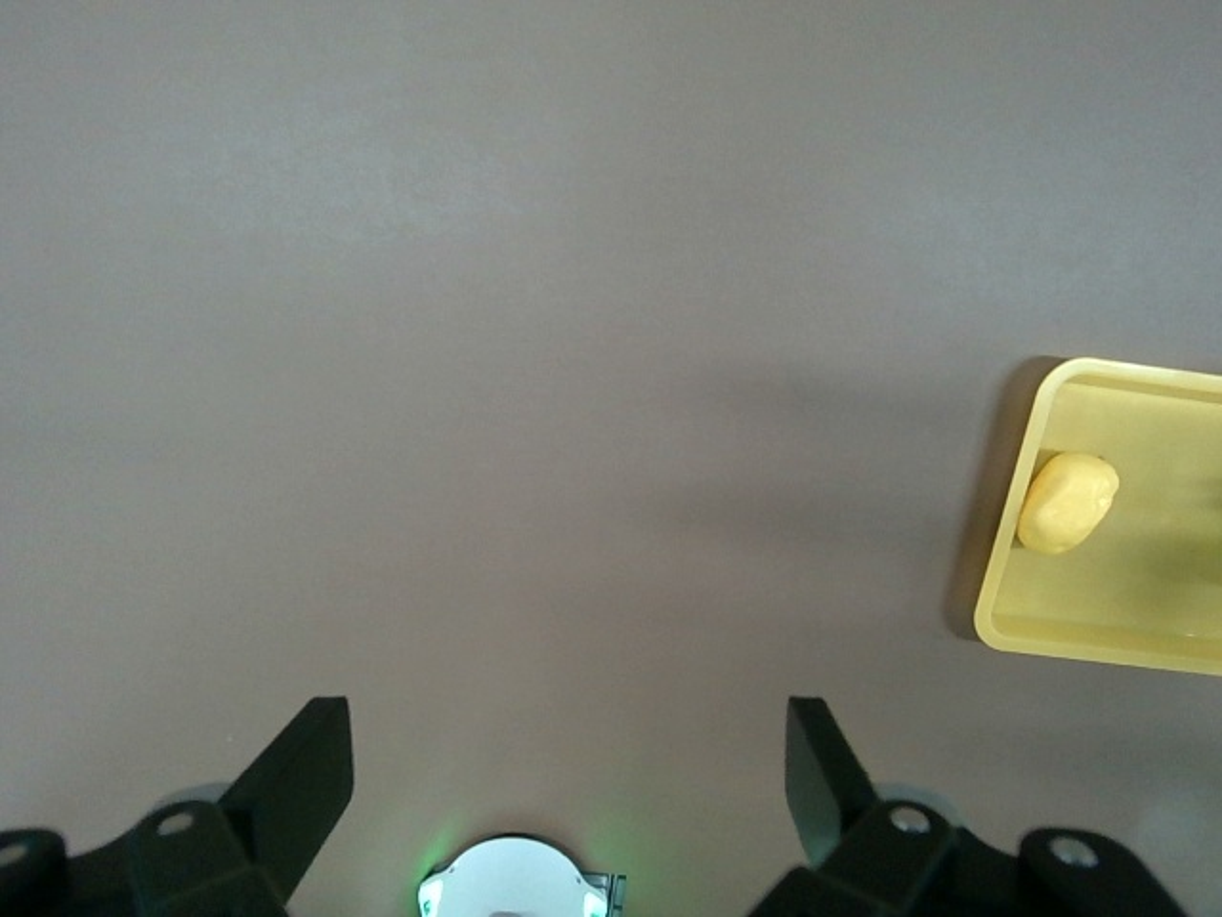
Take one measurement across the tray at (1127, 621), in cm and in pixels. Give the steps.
Physical size ≈ 26.4 cm
Opposite edges: (1095, 660), (1129, 365)
Apparent size = √((1129 − 1095)² + (660 − 365)²) = 297 px
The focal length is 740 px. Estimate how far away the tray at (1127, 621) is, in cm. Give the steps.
Depth = focal length × physical size ÷ apparent size = 740 × 26.4 ÷ 297 = 65.8 cm
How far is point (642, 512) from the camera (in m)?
0.640
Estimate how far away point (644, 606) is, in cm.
66.1
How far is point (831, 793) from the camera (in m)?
0.116
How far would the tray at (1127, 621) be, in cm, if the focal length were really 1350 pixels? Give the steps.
Depth = focal length × physical size ÷ apparent size = 1350 × 26.4 ÷ 297 = 120.0 cm
